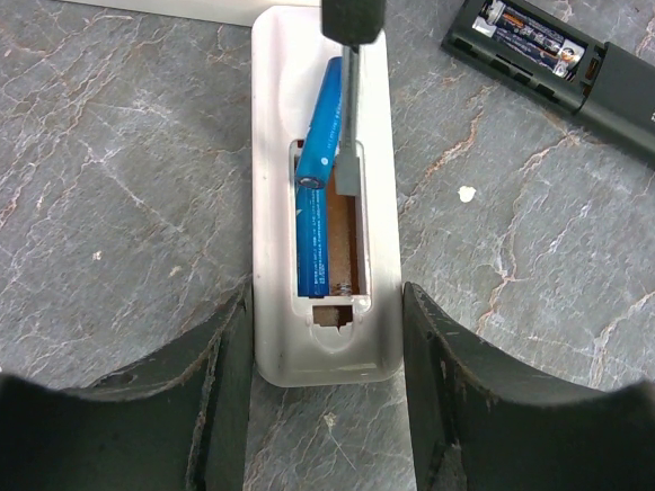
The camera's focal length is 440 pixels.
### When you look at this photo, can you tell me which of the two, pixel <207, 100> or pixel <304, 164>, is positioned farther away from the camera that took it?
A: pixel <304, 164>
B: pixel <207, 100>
B: pixel <207, 100>

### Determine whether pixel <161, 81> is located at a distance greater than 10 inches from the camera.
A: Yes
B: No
B: No

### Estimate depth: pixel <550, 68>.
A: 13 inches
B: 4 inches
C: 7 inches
C: 7 inches

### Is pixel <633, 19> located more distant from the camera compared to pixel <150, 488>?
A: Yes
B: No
A: Yes

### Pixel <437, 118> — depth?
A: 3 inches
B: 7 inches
B: 7 inches

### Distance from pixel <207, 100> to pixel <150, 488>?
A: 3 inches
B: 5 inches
B: 5 inches

